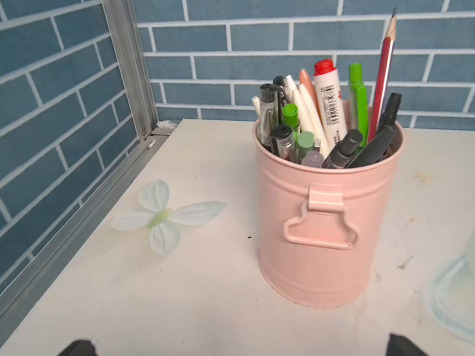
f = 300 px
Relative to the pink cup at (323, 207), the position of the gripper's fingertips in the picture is lower.
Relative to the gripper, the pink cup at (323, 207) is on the right.
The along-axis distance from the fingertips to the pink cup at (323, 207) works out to 76 millimeters.
